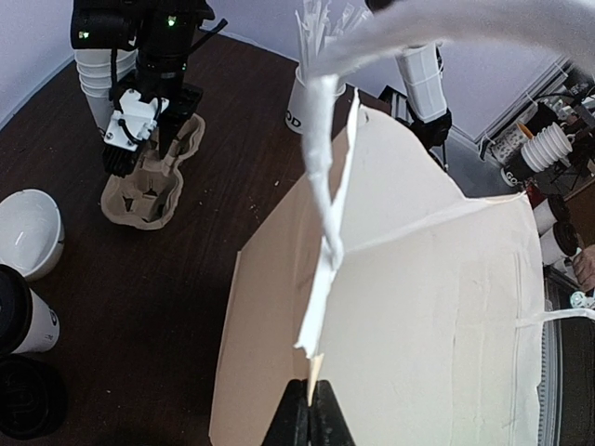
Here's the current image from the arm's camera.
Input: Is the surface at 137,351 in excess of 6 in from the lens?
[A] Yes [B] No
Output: [A] Yes
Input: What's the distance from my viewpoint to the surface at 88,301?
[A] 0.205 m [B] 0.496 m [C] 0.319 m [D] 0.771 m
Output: [C] 0.319 m
